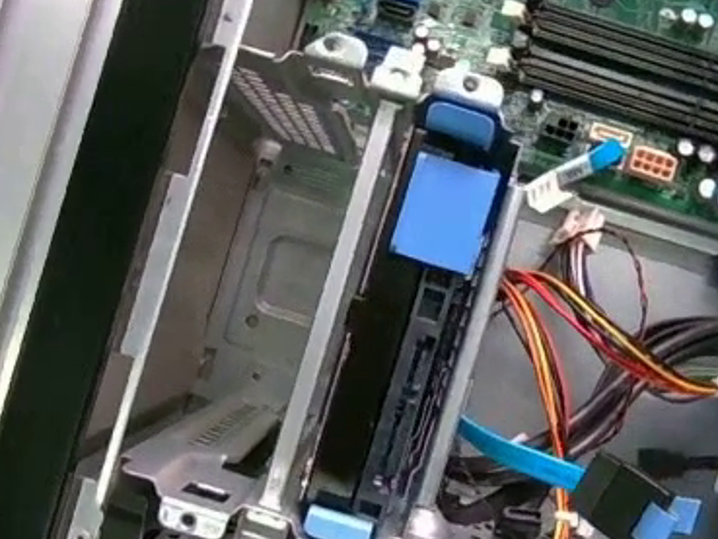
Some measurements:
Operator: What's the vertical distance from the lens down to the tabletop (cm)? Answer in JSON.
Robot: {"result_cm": 35.1}
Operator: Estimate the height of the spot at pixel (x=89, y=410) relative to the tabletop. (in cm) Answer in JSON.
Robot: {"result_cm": 17.1}
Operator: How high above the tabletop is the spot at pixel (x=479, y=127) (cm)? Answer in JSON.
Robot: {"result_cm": 16.1}
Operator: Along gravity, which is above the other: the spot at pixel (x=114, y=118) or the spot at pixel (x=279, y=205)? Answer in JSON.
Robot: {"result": "spot at pixel (x=114, y=118)"}
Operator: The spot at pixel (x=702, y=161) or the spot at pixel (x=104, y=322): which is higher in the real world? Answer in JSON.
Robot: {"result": "spot at pixel (x=104, y=322)"}
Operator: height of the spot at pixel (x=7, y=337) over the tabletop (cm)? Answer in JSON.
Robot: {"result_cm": 0.0}
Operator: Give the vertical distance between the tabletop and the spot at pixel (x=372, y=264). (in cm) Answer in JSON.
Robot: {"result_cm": 15.2}
